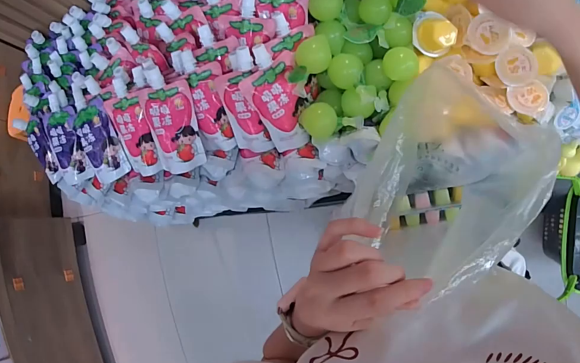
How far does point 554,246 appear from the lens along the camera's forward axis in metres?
1.020

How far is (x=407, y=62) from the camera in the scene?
1.337 feet

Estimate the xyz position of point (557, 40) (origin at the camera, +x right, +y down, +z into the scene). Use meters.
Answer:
(0.182, -0.099, 0.189)

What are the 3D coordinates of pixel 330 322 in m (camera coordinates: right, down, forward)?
(0.025, 0.100, 0.244)

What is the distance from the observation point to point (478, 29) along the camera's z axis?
374mm

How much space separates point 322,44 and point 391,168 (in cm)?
22.8

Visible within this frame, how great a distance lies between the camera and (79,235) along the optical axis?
1787 millimetres

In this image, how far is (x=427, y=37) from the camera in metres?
0.407

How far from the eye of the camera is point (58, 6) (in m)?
0.451

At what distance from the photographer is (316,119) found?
0.449m

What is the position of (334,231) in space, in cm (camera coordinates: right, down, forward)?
(3.1, 3.6, 25.8)

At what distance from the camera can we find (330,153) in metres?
0.464

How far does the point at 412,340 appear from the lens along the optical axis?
248mm
